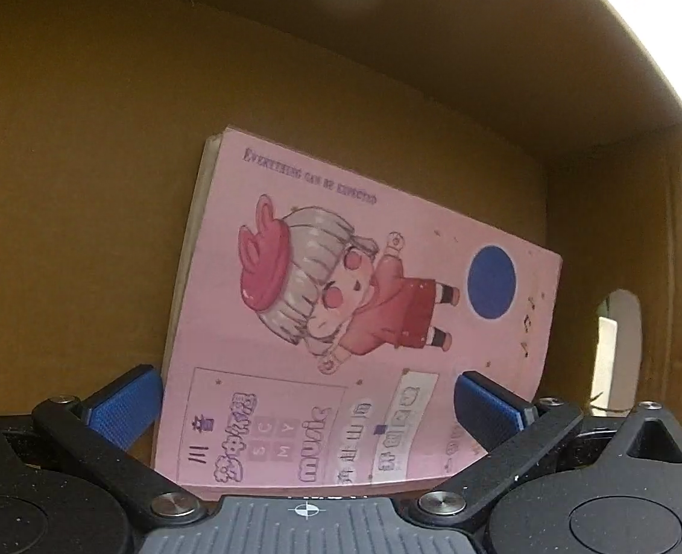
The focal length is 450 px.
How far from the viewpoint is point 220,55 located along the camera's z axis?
0.168 meters

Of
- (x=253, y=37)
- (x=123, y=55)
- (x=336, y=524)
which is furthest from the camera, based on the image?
(x=253, y=37)

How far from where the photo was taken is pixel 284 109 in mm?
184

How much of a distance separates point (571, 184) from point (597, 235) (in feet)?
0.135

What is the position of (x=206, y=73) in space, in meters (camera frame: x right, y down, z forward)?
(-0.054, -0.083, 0.165)

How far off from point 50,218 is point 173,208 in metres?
0.046

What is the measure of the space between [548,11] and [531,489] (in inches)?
8.30

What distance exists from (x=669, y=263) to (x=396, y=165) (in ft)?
0.595

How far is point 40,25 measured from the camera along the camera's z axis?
12.5 cm

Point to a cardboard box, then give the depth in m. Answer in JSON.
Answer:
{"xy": [25, 184], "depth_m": 0.127}

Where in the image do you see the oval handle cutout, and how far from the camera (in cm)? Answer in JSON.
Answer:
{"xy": [620, 346], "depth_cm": 24.7}

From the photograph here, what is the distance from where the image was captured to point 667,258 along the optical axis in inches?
8.91

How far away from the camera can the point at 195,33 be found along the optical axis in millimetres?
162

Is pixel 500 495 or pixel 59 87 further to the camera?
pixel 59 87

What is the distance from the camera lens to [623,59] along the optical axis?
0.194 meters

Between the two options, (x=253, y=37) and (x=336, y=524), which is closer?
(x=336, y=524)

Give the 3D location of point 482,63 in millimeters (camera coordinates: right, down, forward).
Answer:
(78, -113, 216)

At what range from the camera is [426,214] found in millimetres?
179

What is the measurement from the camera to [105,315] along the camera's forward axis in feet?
0.473
